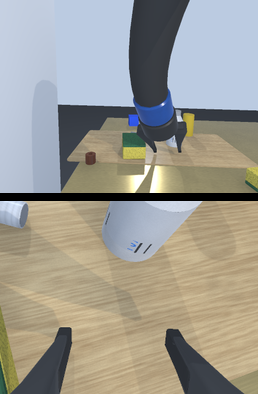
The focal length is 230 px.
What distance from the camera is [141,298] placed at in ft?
0.542

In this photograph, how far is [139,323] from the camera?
160 mm

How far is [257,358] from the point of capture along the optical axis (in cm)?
18.0

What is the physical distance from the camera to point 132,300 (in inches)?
6.42

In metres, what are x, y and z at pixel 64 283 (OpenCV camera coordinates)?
(-0.044, -0.009, 0.152)

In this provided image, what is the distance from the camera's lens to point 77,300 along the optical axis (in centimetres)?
15.1

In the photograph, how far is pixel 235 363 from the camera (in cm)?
17.4

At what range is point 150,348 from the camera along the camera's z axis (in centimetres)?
15.8

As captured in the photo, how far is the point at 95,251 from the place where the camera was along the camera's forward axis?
16.4cm

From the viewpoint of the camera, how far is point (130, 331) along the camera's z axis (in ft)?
0.515

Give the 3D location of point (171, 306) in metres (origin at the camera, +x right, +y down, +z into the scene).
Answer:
(0.030, 0.006, 0.171)
